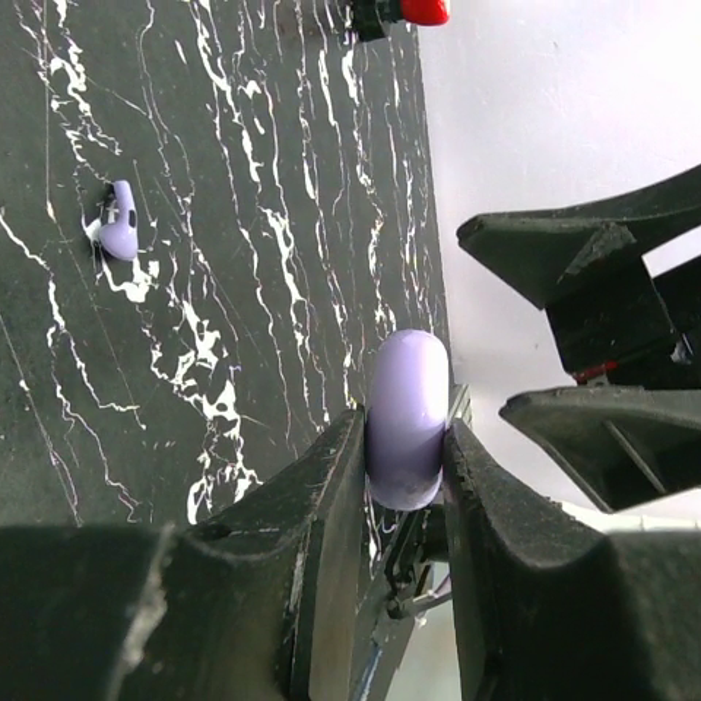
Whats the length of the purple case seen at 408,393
4.7 centimeters
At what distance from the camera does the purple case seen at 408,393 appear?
13.9 centimeters
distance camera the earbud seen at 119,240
22.1 centimeters
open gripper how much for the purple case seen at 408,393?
2.0 centimeters
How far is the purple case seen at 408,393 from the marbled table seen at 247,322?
20.8 centimeters
